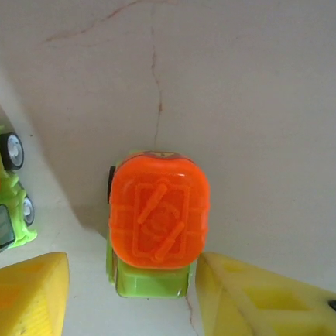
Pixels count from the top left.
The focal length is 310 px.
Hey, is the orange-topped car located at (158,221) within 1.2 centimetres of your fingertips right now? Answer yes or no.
no
